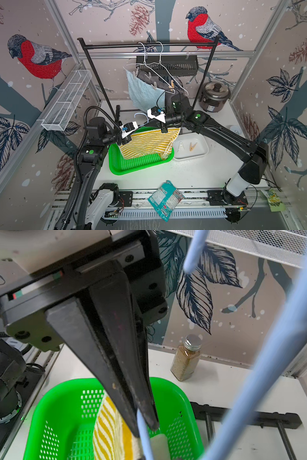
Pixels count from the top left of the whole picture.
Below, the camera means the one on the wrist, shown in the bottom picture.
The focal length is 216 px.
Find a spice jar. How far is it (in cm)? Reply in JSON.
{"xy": [184, 358], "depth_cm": 52.8}
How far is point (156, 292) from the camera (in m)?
0.163
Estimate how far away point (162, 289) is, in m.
0.162
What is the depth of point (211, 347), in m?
0.715
